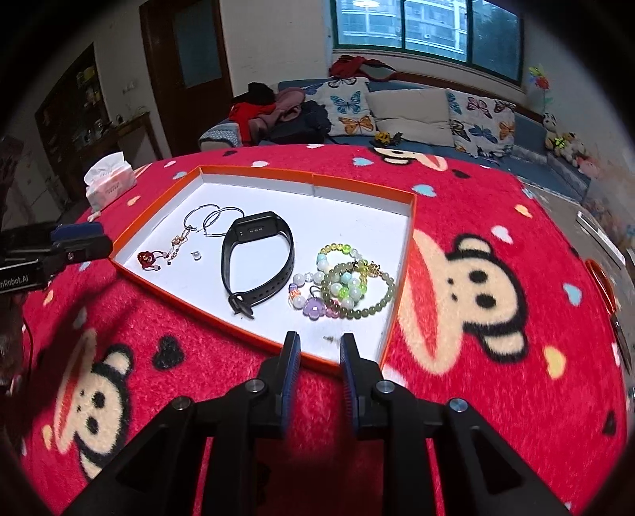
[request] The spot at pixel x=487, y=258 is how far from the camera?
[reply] 204 mm.
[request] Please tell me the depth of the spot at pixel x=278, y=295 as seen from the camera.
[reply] 195 mm.
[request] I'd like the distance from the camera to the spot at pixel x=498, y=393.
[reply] 125 mm.
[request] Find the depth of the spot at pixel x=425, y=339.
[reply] 164 mm.
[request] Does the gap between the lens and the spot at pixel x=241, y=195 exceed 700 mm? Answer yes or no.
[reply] No.
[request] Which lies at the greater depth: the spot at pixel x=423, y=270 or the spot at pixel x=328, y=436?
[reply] The spot at pixel x=423, y=270.
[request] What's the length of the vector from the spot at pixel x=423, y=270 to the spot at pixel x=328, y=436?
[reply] 157 mm.
